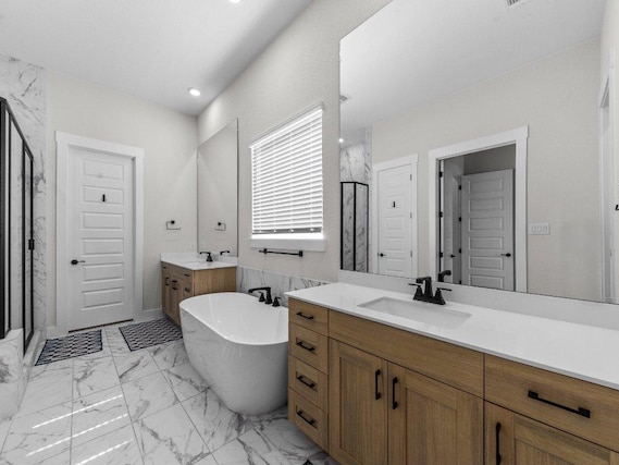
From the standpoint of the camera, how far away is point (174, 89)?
360 centimetres

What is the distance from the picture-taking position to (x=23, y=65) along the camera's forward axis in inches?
118

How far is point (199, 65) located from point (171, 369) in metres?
3.12

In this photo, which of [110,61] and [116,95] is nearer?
[110,61]

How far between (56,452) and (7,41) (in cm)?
360

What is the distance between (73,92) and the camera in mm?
3313

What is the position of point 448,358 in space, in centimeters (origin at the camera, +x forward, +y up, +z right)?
(98, -43, 48)

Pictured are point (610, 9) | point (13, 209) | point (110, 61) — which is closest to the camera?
point (610, 9)

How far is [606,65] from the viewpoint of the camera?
3.48 ft

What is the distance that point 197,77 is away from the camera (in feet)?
11.0

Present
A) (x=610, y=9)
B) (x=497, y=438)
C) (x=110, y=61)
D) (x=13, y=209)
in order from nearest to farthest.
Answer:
(x=497, y=438)
(x=610, y=9)
(x=13, y=209)
(x=110, y=61)

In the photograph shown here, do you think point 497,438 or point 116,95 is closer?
point 497,438

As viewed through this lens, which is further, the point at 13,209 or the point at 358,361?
the point at 13,209

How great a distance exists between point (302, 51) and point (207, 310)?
253cm

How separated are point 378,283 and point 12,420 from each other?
100 inches

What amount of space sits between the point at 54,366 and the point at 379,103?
3.49m

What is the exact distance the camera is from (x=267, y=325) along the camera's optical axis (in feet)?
8.28

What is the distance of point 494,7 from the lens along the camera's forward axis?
1.35 m

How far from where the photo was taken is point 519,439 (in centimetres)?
83

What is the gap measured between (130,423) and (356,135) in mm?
2396

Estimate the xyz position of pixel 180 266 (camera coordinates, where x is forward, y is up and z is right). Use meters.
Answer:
(3.33, -0.40, -1.54)

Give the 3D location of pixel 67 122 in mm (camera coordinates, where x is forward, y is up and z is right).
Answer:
(3278, 1289, -2835)

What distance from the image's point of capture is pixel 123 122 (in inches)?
145
